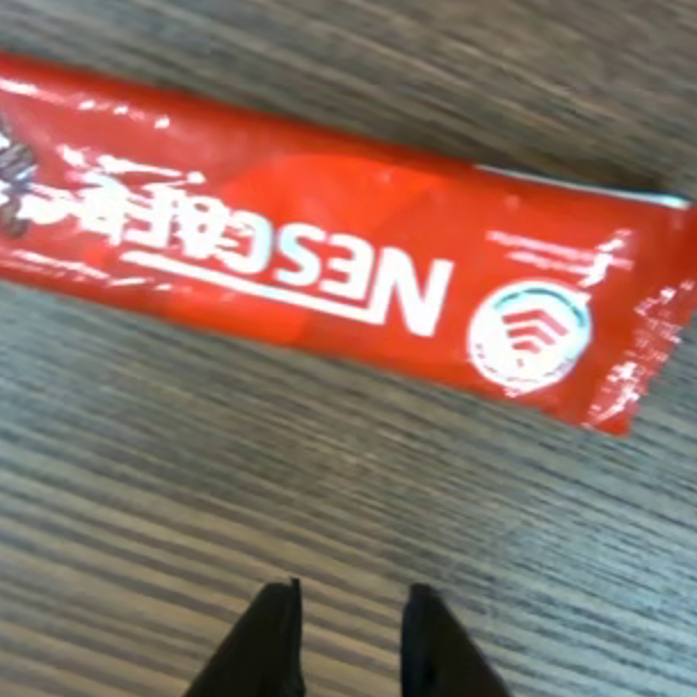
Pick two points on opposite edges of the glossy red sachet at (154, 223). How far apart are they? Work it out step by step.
True size ≈ 3.0 cm
Edge pixels: (135, 309), (184, 93)
Size in the image = √((184 - 135)² + (309 - 93)²) = 221 px
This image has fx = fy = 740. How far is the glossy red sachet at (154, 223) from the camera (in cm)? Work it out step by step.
Depth = focal length · true size / size in the image = 740 · 3.0 / 221 = 10.0 cm
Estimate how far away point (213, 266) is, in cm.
9.9
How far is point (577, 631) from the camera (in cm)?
12.5
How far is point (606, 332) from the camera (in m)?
0.10
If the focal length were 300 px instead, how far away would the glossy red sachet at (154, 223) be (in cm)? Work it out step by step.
Depth = focal length · true size / size in the image = 300 · 3.0 / 221 = 4.1 cm
